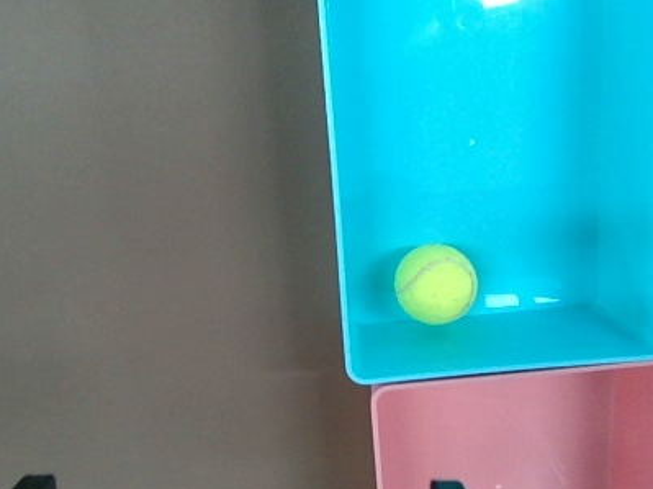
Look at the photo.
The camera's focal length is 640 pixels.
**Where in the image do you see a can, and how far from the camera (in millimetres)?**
I don't see any can in this image.

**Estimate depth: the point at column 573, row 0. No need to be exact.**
512 millimeters

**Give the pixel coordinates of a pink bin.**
column 534, row 458

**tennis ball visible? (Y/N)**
Y

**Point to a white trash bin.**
I can't spot any white trash bin.

